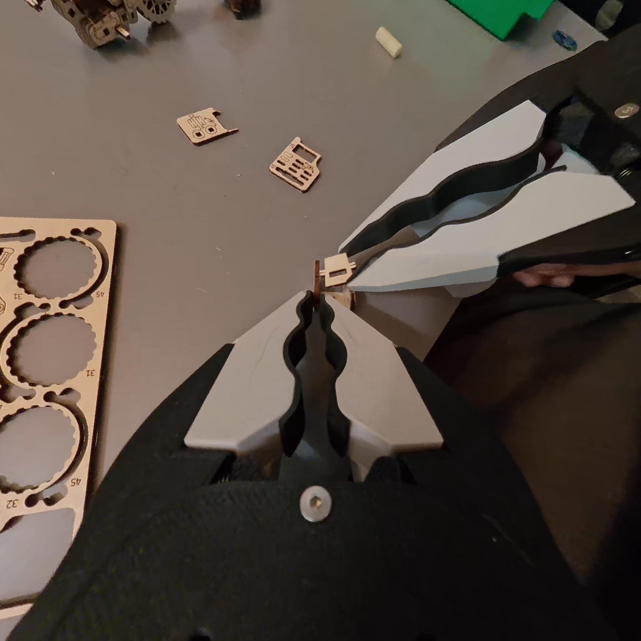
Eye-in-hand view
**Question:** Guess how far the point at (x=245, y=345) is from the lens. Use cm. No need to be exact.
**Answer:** Roughly 10 cm from the viewpoint.

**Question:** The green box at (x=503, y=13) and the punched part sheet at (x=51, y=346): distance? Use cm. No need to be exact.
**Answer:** About 47 cm, straight-line.

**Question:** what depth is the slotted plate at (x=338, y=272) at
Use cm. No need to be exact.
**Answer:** It's 14 cm away.

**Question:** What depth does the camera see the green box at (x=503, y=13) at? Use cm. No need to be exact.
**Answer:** I'd say 27 cm.

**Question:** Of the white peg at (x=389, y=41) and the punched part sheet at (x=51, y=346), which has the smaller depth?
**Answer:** Going with the punched part sheet.

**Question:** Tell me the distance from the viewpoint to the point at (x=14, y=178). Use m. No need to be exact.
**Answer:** I'd estimate 0.14 m.

